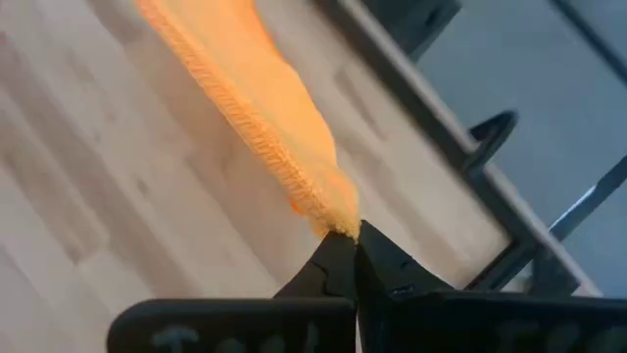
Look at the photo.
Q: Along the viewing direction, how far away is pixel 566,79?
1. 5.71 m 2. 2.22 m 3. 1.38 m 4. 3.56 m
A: 3
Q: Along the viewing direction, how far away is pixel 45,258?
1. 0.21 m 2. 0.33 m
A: 2
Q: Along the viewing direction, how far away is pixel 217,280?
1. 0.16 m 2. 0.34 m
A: 2
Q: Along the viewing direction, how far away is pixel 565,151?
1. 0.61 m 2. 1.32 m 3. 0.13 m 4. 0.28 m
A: 2
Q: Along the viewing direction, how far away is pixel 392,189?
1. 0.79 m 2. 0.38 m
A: 2
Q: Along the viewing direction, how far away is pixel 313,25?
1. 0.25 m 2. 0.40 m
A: 2
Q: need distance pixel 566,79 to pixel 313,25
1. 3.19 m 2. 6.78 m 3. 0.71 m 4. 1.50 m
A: 4
